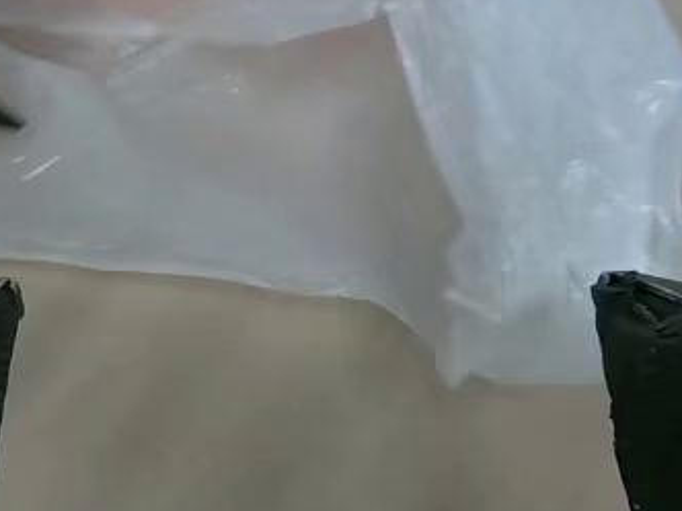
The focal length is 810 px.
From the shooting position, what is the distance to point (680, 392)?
0.273ft

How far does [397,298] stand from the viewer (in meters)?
0.21

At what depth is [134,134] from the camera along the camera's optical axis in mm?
235

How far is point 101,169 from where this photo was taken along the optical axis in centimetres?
22.7

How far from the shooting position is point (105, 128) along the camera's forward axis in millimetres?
234

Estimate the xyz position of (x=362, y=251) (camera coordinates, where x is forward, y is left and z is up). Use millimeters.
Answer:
(217, -5, 1)

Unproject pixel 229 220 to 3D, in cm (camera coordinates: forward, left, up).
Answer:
(22.2, 3.1, 1.0)

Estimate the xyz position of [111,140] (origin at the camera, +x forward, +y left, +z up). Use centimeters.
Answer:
(23.2, 6.7, 3.4)

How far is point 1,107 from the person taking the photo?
223mm

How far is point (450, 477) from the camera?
0.19m

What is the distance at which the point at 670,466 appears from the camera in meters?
0.09

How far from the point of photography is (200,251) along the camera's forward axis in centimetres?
21.6
